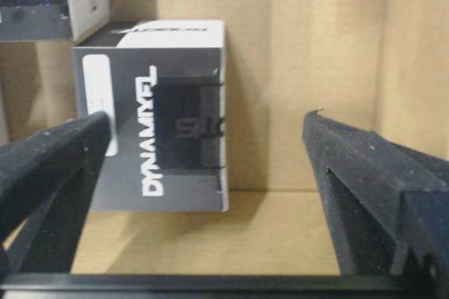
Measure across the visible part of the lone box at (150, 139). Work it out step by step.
True size ≈ 7.0 cm
Opposite edges: (148, 21), (152, 210)
Size in the image = √((152 - 148)² + (210 - 21)²) = 189 px
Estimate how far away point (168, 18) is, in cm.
20.4
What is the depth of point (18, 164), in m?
0.104
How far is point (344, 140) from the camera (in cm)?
12.1
